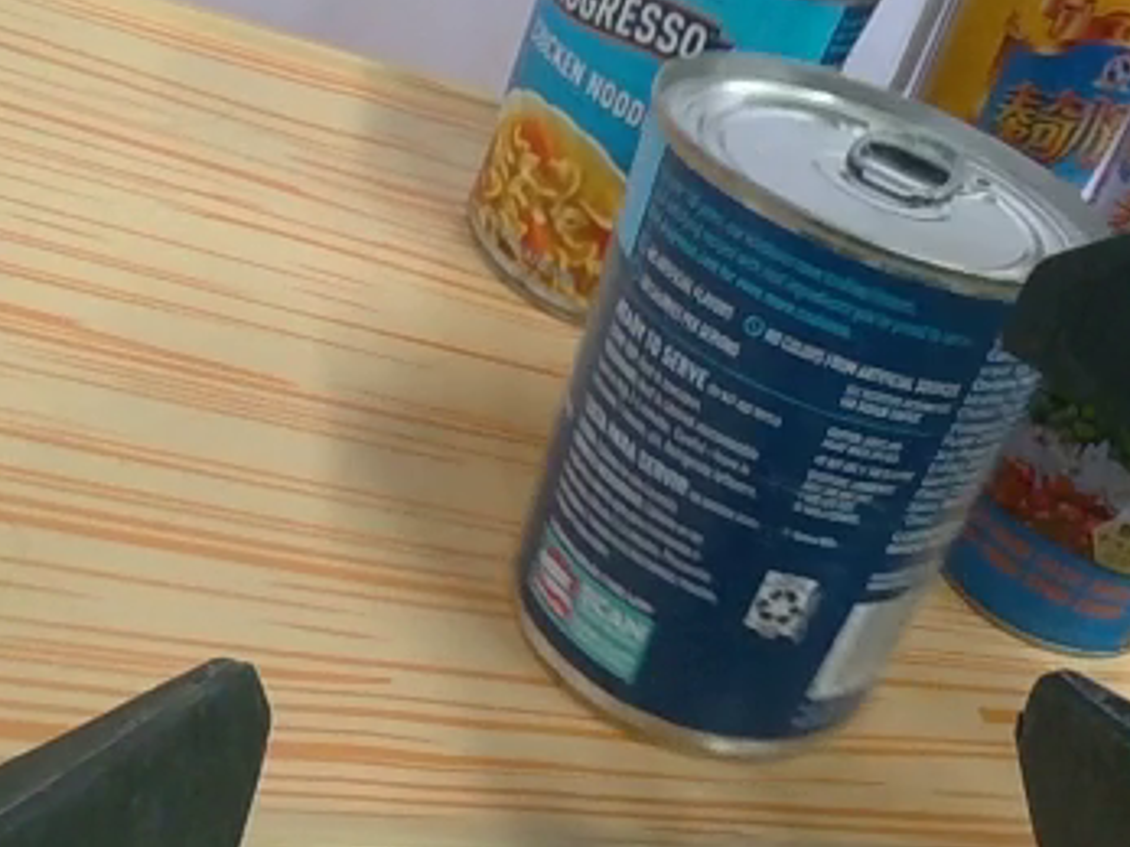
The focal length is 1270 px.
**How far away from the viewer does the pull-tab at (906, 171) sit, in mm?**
229 mm

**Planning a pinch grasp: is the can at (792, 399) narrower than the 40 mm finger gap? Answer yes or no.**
no

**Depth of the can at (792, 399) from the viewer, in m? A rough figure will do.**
0.20 m

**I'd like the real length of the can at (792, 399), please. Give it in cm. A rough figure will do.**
13 cm

